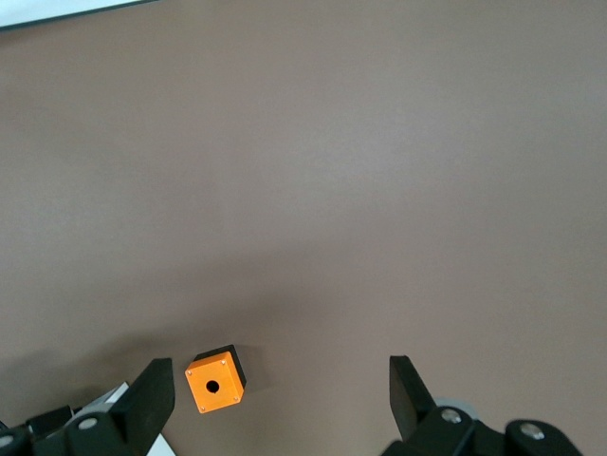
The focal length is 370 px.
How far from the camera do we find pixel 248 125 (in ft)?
2.029

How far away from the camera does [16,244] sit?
0.648 metres

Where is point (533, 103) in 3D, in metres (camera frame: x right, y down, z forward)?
(0.378, -0.210, 0.604)

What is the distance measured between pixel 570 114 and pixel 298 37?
46.9 cm

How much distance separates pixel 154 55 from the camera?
61.0 centimetres

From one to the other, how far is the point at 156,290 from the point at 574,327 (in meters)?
0.742

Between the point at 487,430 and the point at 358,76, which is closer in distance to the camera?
the point at 487,430

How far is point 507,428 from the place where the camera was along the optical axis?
0.323ft

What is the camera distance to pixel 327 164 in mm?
622

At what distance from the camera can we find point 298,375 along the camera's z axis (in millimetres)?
660

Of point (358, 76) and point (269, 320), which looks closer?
point (358, 76)

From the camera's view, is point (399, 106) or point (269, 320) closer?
point (399, 106)

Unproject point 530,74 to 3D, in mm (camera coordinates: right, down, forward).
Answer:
(371, -255, 599)

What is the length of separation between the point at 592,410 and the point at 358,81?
0.714 m

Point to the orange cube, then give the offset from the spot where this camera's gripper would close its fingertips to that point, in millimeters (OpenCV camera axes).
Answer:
(213, 386), offset (-142, 200, 443)

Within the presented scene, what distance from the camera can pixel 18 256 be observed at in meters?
0.650

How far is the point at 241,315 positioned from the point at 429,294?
1.091 feet

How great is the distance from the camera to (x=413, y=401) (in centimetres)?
11.5
